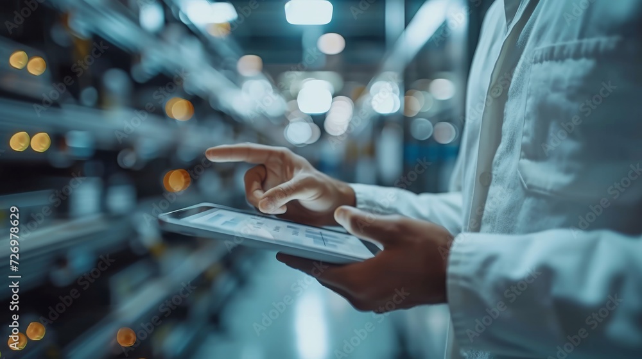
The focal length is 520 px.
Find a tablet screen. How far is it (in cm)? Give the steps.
Location: (280, 231)
Endpoints: (184, 218), (372, 253)
Apparent size = sqrt((372 - 184)^2 + (253 - 218)^2) = 191 px
Physical size ≈ 20.1 cm
Depth = focal length * physical size / apparent size = 520 * 20.1 / 191 = 54.7 cm
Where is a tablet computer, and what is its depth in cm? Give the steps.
Location: (266, 234)
Endpoints: (160, 215), (376, 251)
Apparent size = sqrt((376 - 160)^2 + (251 - 215)^2) = 219 px
Physical size ≈ 21.9 cm
Depth = focal length * physical size / apparent size = 520 * 21.9 / 219 = 52.0 cm
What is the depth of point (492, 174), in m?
0.607
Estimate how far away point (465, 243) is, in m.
0.475
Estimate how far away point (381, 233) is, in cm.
48.1
